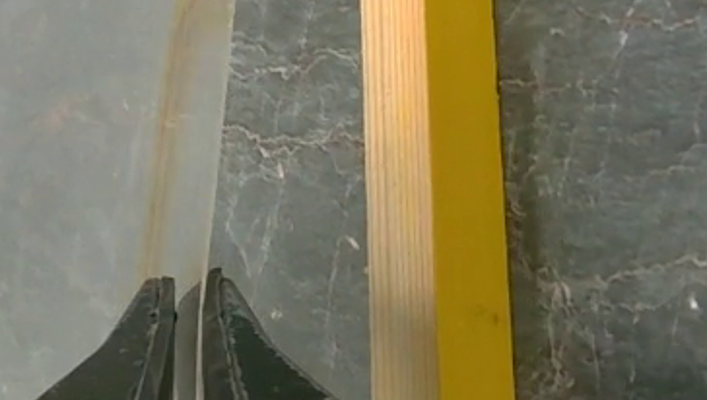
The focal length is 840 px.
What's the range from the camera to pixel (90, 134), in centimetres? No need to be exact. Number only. 27
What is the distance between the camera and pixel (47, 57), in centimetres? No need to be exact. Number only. 30
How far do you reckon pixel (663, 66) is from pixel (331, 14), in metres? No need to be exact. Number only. 0.08
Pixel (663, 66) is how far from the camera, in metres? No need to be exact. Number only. 0.14
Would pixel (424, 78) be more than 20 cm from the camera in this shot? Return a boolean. false
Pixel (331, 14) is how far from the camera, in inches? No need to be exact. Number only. 8
